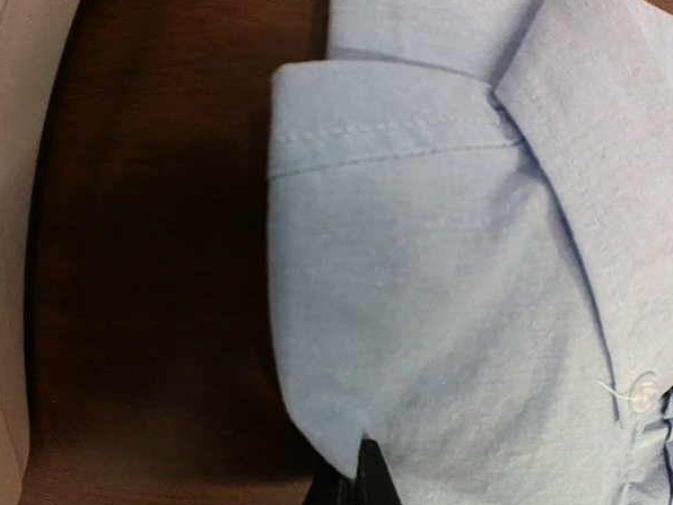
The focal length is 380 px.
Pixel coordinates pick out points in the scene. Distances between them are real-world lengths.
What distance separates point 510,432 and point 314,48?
11.5 centimetres

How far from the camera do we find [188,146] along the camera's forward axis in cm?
8.8

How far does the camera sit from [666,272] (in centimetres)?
9.0

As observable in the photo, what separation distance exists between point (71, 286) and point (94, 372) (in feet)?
0.08

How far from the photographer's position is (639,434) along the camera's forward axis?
9.4cm

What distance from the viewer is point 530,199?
0.08 meters

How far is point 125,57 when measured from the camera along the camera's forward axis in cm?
8.3

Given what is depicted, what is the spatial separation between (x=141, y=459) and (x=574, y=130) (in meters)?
0.15

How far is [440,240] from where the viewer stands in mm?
84

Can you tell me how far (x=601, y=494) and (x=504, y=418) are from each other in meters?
0.07

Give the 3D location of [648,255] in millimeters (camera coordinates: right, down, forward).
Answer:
(96, 1, 89)

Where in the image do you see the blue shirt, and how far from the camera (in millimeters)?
(429, 318), 85 millimeters

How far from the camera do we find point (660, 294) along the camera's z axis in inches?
3.56

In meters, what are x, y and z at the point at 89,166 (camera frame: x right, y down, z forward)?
(-0.066, -0.023, 0.085)

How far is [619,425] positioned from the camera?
0.307 ft
